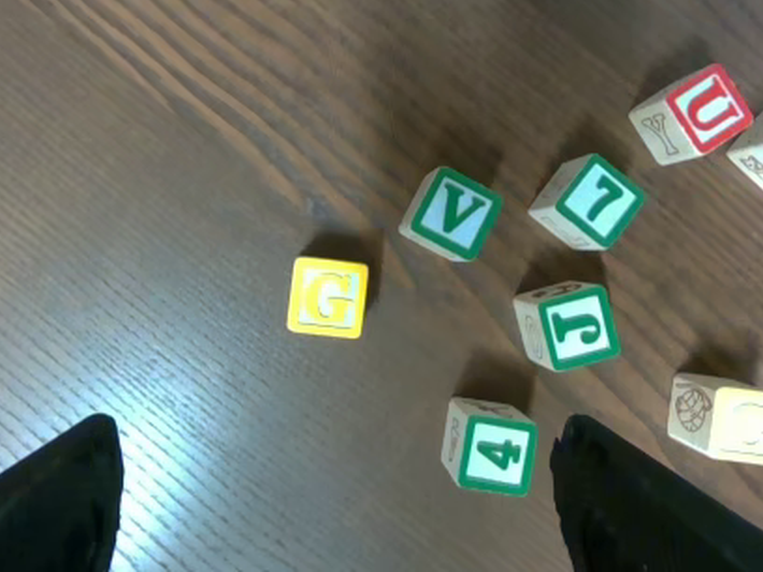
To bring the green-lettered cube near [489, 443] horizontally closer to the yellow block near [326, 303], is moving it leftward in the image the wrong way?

no

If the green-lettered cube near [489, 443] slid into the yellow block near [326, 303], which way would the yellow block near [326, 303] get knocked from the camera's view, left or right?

left

